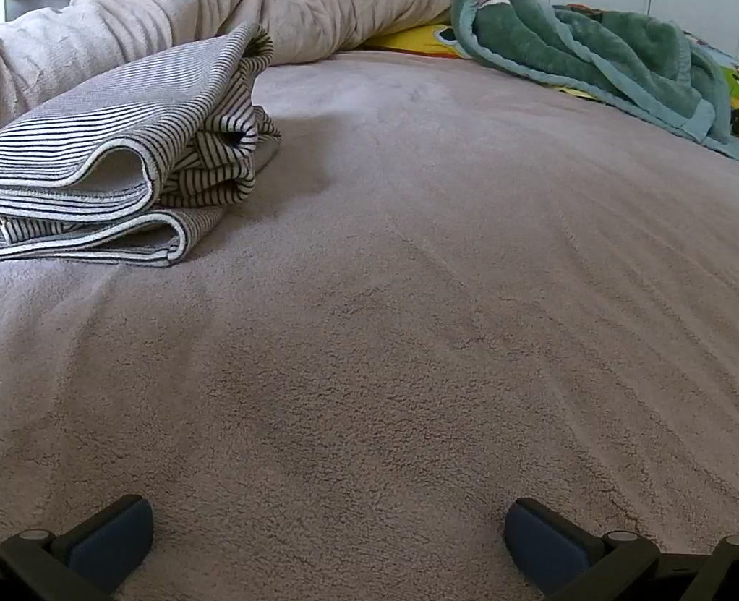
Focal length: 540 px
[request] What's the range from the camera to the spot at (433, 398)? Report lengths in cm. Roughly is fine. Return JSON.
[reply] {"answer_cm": 18}
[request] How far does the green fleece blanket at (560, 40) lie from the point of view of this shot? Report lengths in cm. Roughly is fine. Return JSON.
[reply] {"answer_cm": 81}
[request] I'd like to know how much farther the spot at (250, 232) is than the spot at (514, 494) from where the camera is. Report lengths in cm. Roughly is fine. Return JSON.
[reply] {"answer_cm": 12}
